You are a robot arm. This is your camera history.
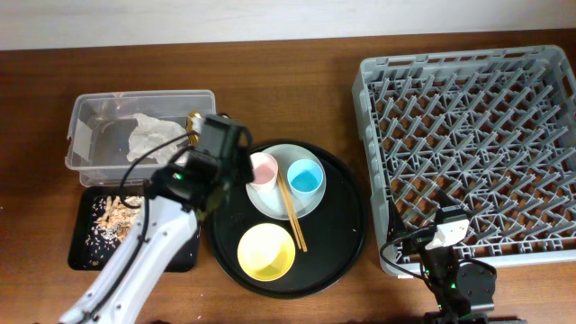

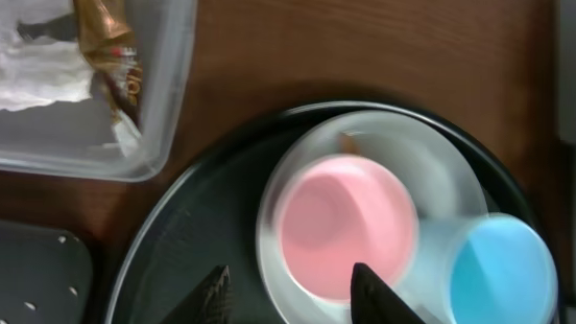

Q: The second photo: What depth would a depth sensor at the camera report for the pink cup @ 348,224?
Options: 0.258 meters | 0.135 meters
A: 0.258 meters
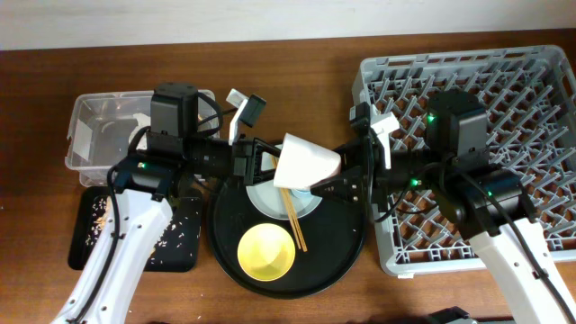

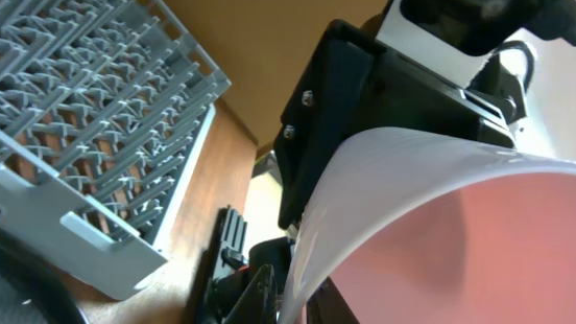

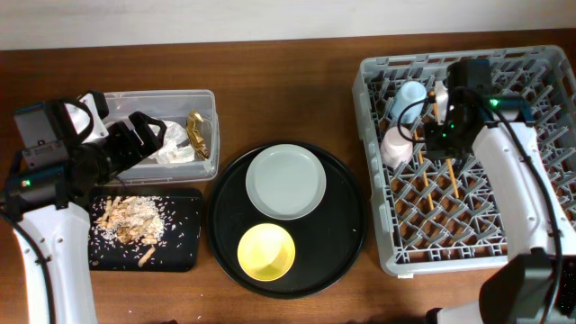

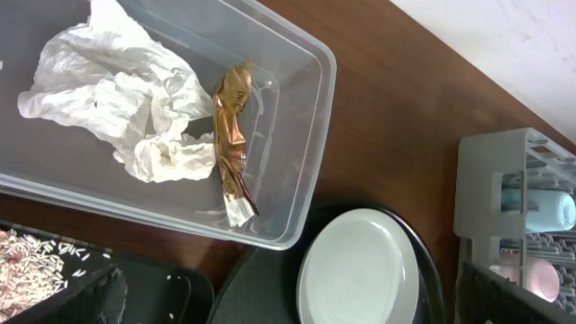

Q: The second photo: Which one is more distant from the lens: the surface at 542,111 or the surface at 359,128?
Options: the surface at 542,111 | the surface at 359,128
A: the surface at 542,111
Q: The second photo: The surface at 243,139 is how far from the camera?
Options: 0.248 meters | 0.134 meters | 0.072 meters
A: 0.248 meters
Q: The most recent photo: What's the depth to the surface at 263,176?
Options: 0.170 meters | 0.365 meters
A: 0.365 meters
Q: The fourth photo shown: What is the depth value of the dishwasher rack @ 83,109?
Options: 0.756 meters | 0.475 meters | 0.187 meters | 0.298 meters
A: 0.475 meters
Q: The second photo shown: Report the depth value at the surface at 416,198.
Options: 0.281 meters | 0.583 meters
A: 0.281 meters
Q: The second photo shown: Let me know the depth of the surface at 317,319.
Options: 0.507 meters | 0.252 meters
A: 0.252 meters
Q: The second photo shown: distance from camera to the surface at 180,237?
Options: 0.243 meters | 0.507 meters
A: 0.243 meters
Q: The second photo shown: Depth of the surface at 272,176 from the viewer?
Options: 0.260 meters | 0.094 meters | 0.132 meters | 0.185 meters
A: 0.260 meters
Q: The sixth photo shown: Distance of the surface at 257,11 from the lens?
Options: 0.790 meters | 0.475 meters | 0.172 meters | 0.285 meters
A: 0.285 meters
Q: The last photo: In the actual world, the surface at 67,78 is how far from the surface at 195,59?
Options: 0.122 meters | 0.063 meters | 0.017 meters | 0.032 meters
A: 0.122 meters
